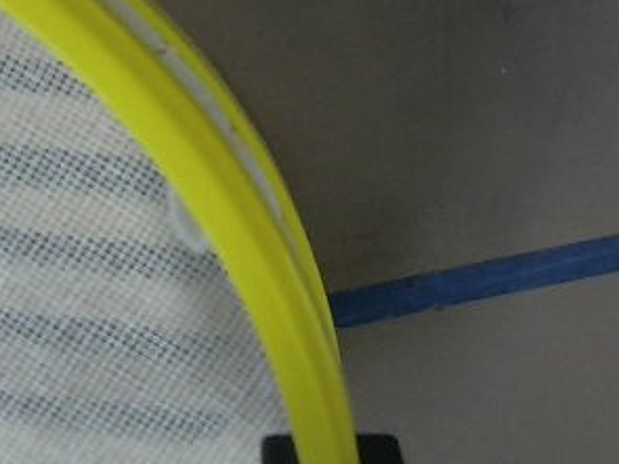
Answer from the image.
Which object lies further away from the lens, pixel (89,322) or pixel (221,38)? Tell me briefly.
Pixel (221,38) is farther.
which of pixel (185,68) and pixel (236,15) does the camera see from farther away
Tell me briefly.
Pixel (236,15) is more distant.
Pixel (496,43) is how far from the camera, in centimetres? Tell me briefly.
That's 25 centimeters.
